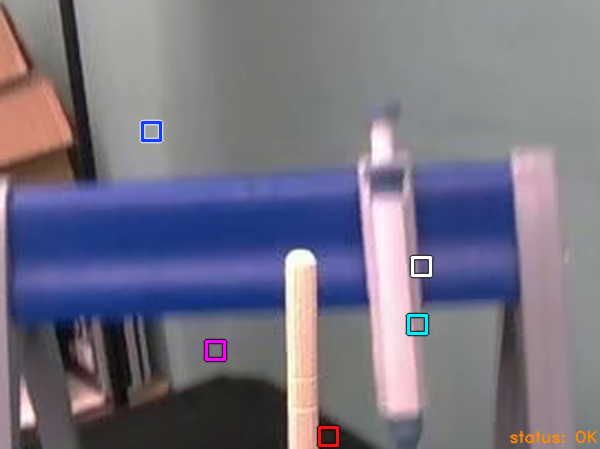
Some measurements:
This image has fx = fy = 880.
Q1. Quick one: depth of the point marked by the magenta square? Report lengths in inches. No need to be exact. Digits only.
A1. 62

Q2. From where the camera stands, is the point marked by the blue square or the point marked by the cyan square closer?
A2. point marked by the cyan square

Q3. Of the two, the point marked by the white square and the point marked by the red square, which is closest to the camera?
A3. point marked by the white square

